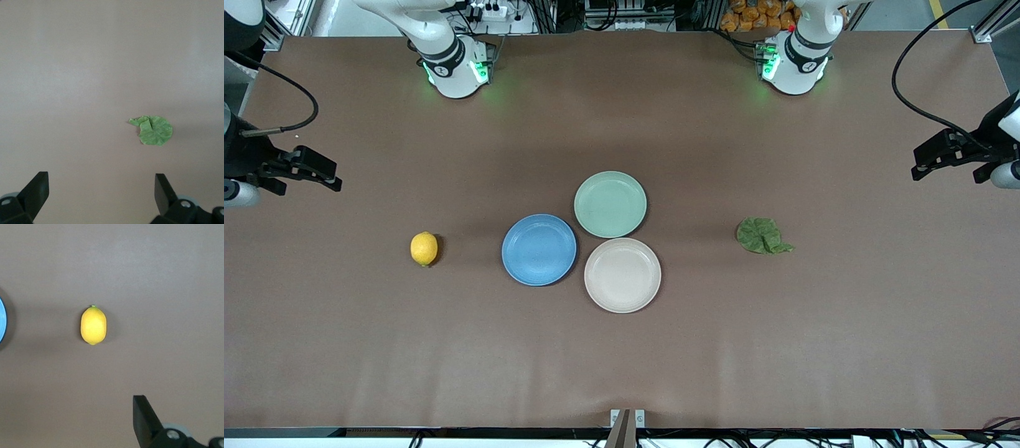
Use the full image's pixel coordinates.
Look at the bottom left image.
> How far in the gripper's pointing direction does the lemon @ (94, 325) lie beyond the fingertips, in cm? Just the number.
37.4
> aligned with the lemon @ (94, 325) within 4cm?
nope
